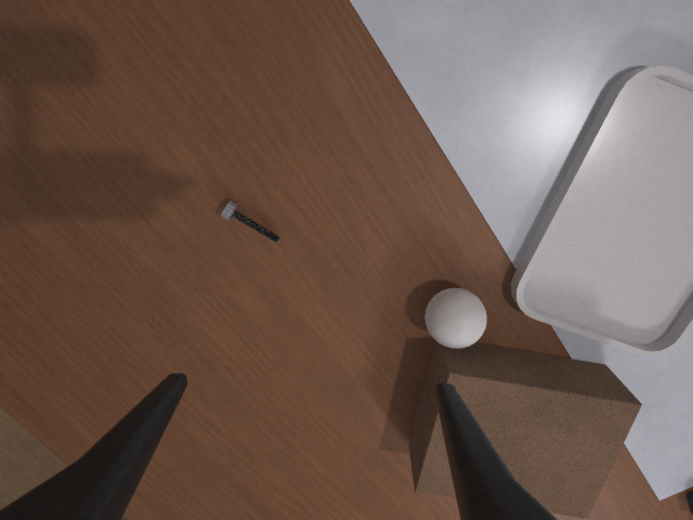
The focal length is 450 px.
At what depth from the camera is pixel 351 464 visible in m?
0.524

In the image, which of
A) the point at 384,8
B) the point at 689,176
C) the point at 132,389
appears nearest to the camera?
the point at 384,8

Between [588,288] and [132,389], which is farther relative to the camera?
[132,389]

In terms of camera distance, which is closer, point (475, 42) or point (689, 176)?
point (475, 42)

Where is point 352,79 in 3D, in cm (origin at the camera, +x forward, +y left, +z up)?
(38.2, -0.5, 15.4)

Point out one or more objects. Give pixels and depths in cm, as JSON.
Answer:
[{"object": "tray", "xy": [622, 223], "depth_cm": 41.2}, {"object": "ball", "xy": [456, 317], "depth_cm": 39.6}, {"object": "bolt", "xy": [242, 218], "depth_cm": 41.4}, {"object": "box", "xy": [528, 421], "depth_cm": 41.4}]

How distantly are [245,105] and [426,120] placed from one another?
159 millimetres

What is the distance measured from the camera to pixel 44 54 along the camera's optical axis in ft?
1.261

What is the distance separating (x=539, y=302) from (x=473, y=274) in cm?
7.2

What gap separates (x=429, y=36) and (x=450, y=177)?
11.9 cm

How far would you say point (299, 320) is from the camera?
0.462 m

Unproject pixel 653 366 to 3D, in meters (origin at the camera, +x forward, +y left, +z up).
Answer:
(0.464, -0.319, -0.111)

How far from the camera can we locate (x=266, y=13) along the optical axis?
0.368 m

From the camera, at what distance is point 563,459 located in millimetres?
427

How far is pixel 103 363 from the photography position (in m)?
0.489

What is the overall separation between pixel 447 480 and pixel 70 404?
0.422 metres

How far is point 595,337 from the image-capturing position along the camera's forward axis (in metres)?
0.436

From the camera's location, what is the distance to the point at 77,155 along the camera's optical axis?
0.413 metres
